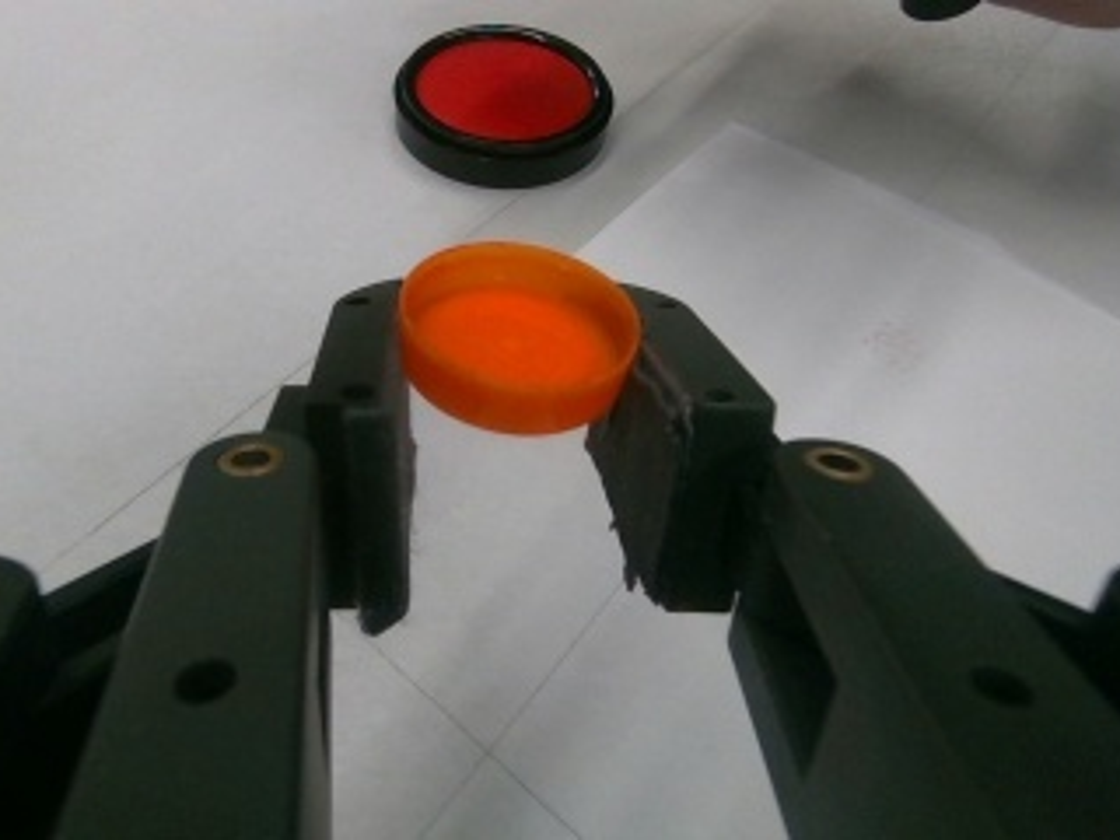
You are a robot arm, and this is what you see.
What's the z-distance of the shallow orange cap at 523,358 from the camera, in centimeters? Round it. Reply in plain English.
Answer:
Looking through the camera, the shallow orange cap at 523,358 is about 10 cm away.
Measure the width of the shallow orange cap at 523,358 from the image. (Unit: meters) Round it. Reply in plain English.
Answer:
The shallow orange cap at 523,358 has a width of 0.03 m.
